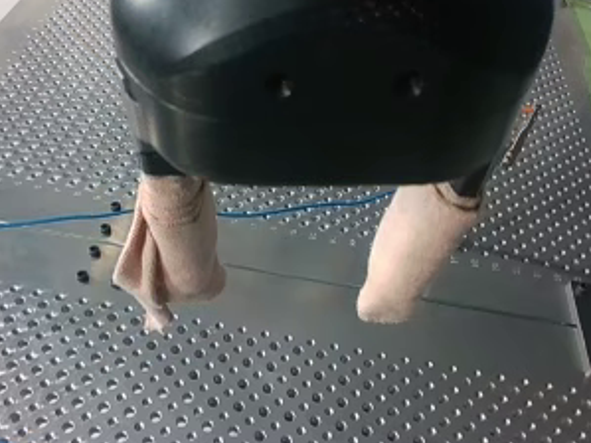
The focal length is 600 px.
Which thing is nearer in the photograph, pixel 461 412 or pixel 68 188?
pixel 461 412

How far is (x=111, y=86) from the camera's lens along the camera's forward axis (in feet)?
2.379

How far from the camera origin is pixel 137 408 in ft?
1.461

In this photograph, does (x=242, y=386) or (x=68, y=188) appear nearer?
(x=242, y=386)

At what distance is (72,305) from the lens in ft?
1.646

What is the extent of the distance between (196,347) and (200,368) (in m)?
0.020

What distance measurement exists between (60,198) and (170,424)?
26.7 centimetres

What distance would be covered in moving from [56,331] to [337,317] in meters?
0.239

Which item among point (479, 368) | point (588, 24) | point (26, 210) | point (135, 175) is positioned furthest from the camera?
point (588, 24)

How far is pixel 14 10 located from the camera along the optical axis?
0.814 meters

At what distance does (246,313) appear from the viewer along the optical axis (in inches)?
20.42

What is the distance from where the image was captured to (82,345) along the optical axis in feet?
1.564

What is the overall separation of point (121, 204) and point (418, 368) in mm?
321

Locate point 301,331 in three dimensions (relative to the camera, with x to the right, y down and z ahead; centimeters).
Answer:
(0.5, 9.4, 51.4)

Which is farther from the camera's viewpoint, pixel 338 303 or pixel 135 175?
pixel 135 175

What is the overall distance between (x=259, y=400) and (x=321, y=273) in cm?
14.3

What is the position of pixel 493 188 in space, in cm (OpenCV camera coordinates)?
(21.7, -3.6, 67.7)

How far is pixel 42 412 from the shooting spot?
43.4 centimetres

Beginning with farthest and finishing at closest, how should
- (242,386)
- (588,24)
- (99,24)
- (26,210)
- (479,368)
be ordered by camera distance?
(588,24), (99,24), (26,210), (479,368), (242,386)

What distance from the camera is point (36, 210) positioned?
1.873ft

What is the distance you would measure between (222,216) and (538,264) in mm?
315

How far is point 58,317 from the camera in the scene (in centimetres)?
49.2

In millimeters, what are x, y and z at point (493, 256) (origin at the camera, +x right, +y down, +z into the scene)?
(195, 34, 605)
